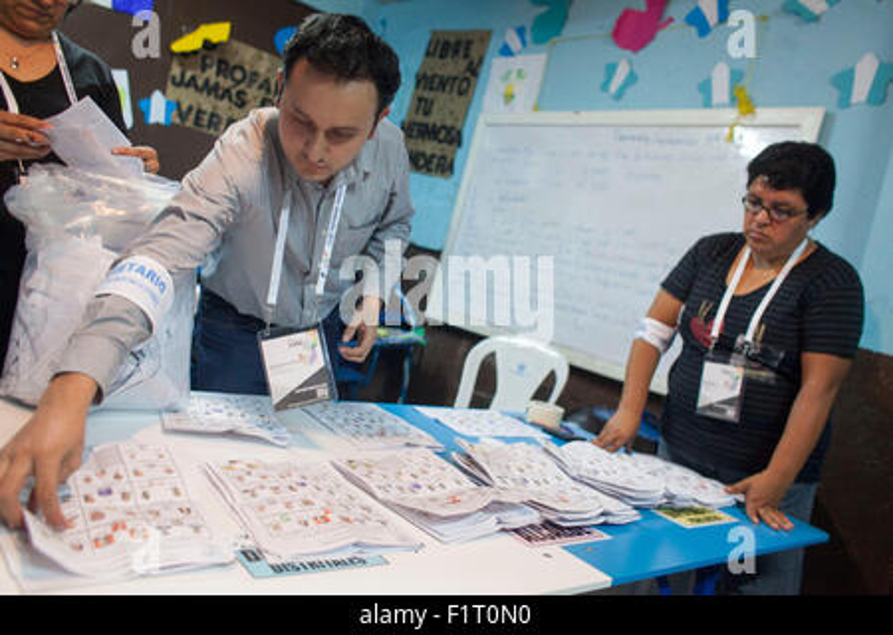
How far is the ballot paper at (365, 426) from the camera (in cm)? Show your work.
Opposite edges: (305, 407), (442, 448)
True span ≈ 32.3 cm
Span in pixels = √((442 − 305)² + (448 − 407)²) = 143 px
Focal length ≈ 630 px
Distance = focal length × true span / span in pixels = 630 × 32.3 / 143 = 142.3 cm
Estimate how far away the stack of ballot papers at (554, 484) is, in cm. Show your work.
Opposite edges: (467, 440), (614, 523)
True span ≈ 33.5 cm
Span in pixels = √((614 − 467)² + (523 − 440)²) = 169 px
Distance = focal length × true span / span in pixels = 630 × 33.5 / 169 = 124.9 cm
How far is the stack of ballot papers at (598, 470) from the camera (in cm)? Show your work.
Opposite edges: (545, 446), (667, 500)
True span ≈ 30.1 cm
Span in pixels = √((667 − 545)² + (500 − 446)²) = 133 px
Distance = focal length × true span / span in pixels = 630 × 30.1 / 133 = 142.6 cm
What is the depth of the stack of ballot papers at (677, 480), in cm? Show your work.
Opposite edges: (627, 457), (735, 505)
True span ≈ 28.9 cm
Span in pixels = √((735 − 627)² + (505 − 457)²) = 118 px
Distance = focal length × true span / span in pixels = 630 × 28.9 / 118 = 154.3 cm
